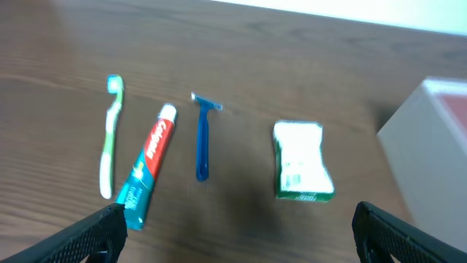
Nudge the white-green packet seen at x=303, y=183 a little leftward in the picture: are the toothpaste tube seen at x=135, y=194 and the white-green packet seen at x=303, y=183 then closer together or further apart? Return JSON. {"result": "closer together"}
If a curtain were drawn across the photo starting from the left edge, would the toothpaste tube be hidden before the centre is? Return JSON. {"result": "yes"}
